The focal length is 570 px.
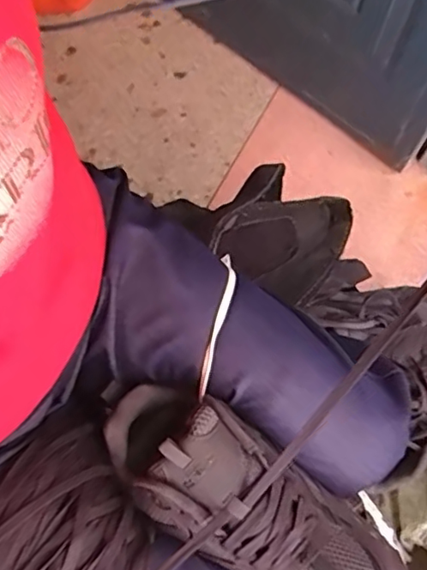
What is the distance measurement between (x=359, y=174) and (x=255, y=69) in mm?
285

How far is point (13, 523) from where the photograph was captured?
36.8 centimetres

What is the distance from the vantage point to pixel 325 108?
103.9 cm

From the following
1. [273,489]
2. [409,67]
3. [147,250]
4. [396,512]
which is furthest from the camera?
[409,67]

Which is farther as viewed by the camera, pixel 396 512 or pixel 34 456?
pixel 396 512

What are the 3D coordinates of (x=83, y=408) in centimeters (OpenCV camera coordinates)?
(-11.5, 10.8, 49.1)

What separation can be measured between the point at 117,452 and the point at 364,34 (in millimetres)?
712

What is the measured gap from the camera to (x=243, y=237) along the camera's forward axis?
27.30 inches

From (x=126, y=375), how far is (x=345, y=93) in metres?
0.704

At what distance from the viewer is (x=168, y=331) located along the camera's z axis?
43.7 centimetres

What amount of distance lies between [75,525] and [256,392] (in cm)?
15.8

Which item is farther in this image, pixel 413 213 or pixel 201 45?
pixel 201 45

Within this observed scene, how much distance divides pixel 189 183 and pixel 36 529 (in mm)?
745

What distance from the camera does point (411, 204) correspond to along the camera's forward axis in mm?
1018

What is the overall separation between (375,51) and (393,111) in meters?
0.094

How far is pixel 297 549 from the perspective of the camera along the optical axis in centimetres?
39.2

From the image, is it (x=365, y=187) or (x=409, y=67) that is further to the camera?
(x=365, y=187)

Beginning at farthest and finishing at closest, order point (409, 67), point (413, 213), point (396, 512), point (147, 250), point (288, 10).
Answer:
point (413, 213) > point (288, 10) > point (409, 67) > point (396, 512) > point (147, 250)

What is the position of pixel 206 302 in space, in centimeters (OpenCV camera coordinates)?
(-0.6, 1.4, 44.2)

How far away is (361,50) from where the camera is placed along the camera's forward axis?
0.884 metres

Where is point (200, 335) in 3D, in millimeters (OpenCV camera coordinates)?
(-11, 39, 434)

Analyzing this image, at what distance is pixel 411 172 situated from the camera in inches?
40.76

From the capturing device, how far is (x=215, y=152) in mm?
1045
